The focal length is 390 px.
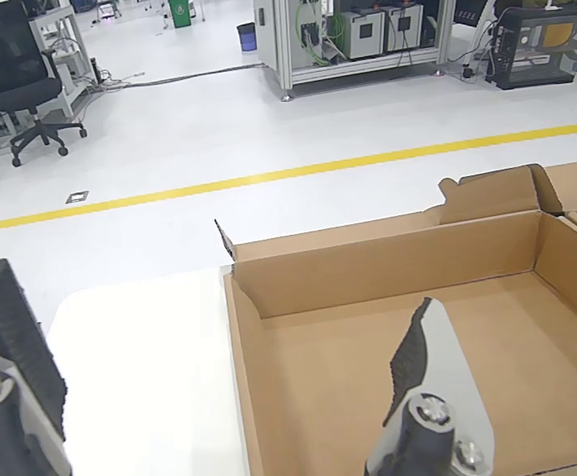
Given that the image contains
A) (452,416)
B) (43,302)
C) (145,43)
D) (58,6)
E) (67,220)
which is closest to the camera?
(452,416)

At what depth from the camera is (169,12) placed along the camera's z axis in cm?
573.5

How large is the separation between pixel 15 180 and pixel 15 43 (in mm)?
988

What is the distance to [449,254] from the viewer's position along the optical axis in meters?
0.422

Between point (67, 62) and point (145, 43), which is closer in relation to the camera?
point (67, 62)

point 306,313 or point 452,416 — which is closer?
point 452,416

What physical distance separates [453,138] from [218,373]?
2252 millimetres

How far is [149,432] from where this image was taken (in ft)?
1.015

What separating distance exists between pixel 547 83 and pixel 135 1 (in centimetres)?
563.3

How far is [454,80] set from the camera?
301.5 centimetres

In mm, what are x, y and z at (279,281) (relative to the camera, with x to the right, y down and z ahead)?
(-8, 44, 397)

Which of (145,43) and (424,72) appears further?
(145,43)

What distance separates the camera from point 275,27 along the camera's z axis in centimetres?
278.5

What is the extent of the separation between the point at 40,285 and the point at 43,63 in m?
1.973

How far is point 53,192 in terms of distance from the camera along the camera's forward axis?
2.189 metres

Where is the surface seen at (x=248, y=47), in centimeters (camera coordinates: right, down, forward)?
(-41.7, -194.5, 414.9)

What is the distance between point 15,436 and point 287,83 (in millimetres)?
3124

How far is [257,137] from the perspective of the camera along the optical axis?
252.6cm

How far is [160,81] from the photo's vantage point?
3733 millimetres

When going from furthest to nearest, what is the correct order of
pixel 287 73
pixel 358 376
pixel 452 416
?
pixel 287 73
pixel 358 376
pixel 452 416

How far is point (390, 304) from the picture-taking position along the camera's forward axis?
41.6 centimetres

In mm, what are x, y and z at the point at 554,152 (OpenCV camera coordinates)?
(1274, -405, 2127)

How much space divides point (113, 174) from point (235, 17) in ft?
12.648
